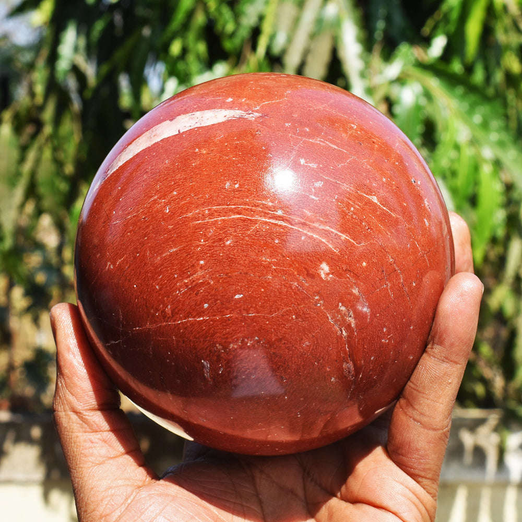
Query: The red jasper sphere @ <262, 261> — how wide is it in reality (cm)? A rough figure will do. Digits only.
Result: 13
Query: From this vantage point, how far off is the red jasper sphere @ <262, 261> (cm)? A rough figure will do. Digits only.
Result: 31
